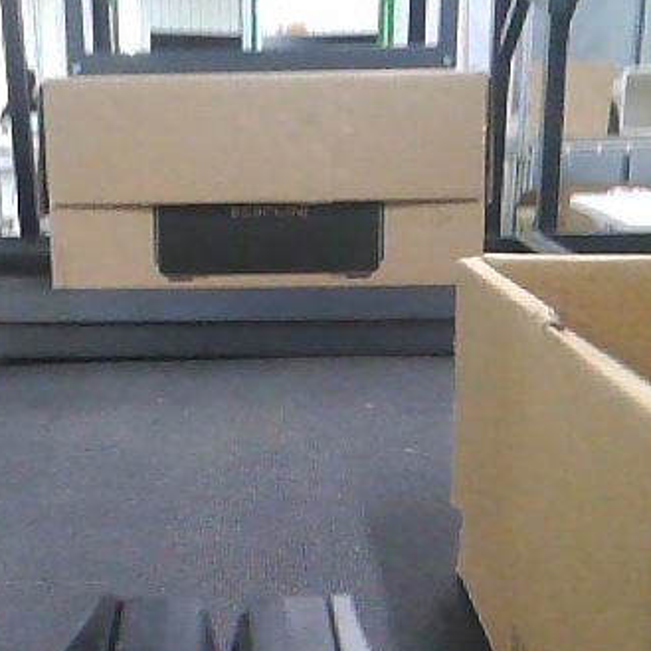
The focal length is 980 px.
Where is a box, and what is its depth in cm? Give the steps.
Location: (242, 179)
Edge pixels: (49, 183), (480, 175)
Span in the image = sqrt((480 - 49)^2 + (183 - 175)^2) = 431 px
True span ≈ 44.2 cm
Depth = focal length * true span / span in the image = 980 * 44.2 / 431 = 100.5 cm
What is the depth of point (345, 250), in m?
1.021
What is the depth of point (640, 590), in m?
0.283
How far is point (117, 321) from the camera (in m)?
1.028
